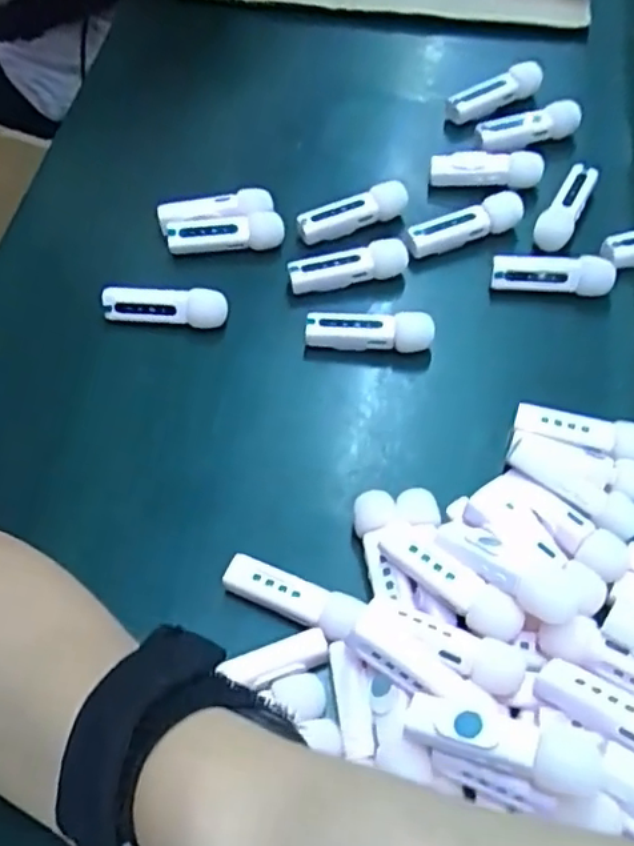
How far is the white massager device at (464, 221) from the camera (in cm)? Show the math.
Edge pixels: (407, 245), (523, 205)
Physical span ≈ 6.9 cm
Span in pixels = √((523 - 407)² + (245 - 205)²) = 123 px
Focal length ≈ 750 px
Depth = focal length · physical span / span in pixels = 750 · 6.9 / 123 = 42.1 cm
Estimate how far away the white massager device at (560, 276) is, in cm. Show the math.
Edge pixels: (490, 276), (616, 276)
Physical span ≈ 6.7 cm
Span in pixels = 616 - 490 = 126 px
Depth = focal length · physical span / span in pixels = 750 · 6.7 / 126 = 39.9 cm
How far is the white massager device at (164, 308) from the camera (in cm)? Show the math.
Edge pixels: (102, 307), (228, 308)
Physical span ≈ 6.6 cm
Span in pixels = √((228 - 102)² + (308 - 307)²) = 126 px
Depth = focal length · physical span / span in pixels = 750 · 6.6 / 126 = 39.3 cm
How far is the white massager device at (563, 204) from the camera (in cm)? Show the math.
Edge pixels: (582, 164), (542, 252)
Physical span ≈ 5.5 cm
Span in pixels = √((582 - 542)² + (252 - 164)²) = 97 px
Depth = focal length · physical span / span in pixels = 750 · 5.5 / 97 = 42.5 cm
